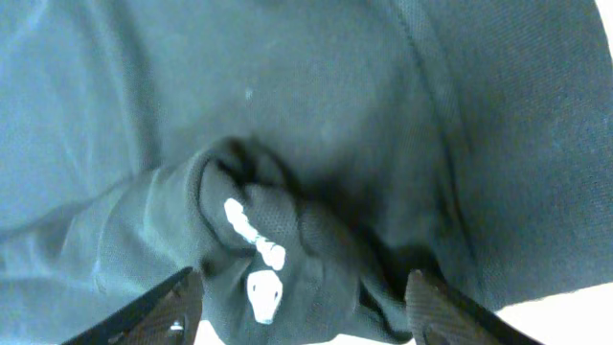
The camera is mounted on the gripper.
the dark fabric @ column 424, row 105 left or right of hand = right
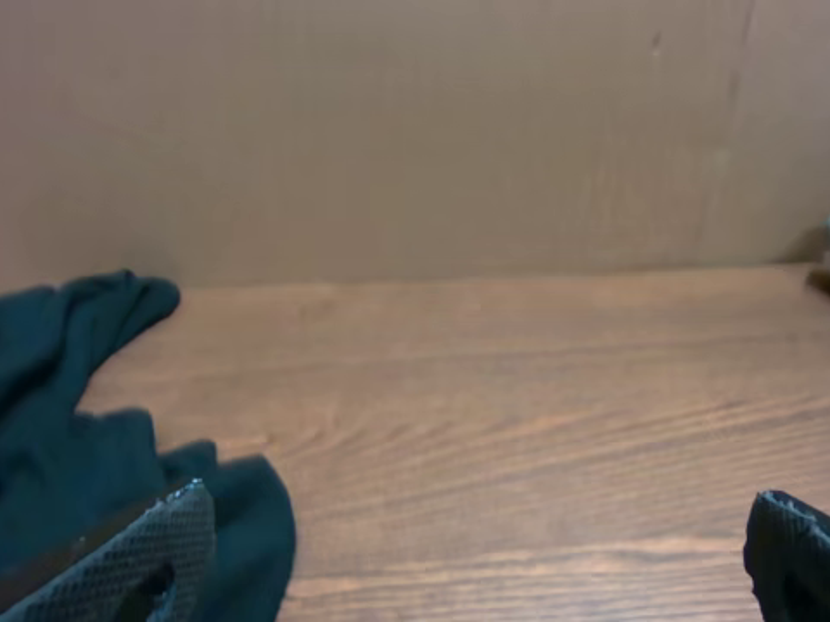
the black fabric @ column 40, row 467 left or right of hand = left
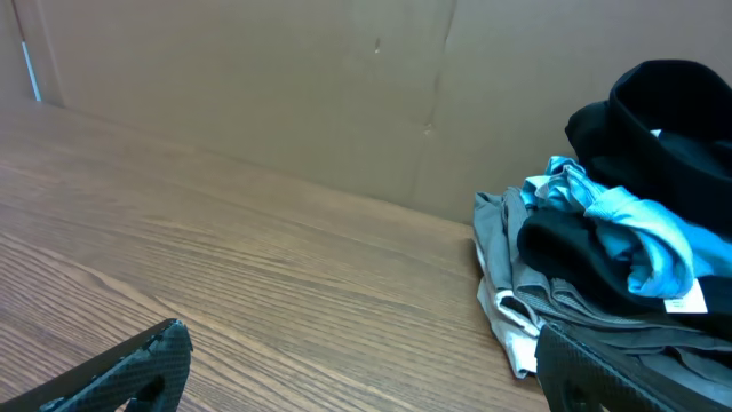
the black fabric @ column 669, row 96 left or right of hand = right
